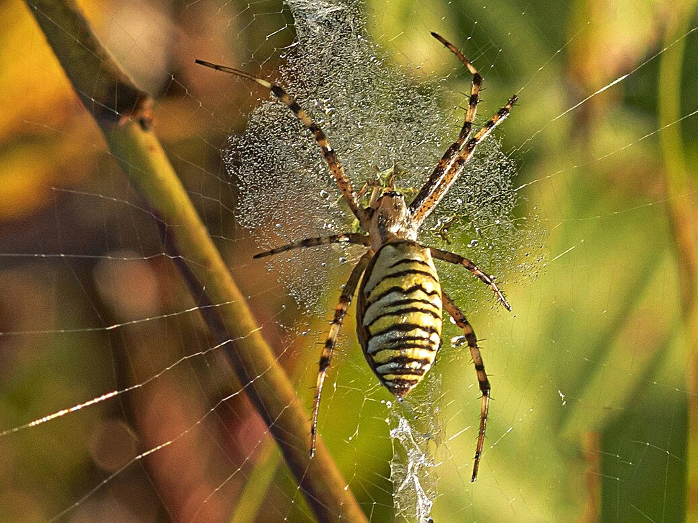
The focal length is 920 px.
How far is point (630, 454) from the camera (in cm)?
8.8
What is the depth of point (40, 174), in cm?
7.0
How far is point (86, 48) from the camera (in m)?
0.055
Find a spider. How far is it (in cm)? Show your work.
Location: (397, 265)
Edge pixels: (432, 32), (471, 478)
Apparent size = √((471 − 432)² + (478 − 32)²) = 448 px
Actual size ≈ 4.0 cm
Depth = focal length × actual size / apparent size = 920 × 4.0 / 448 = 8.2 cm
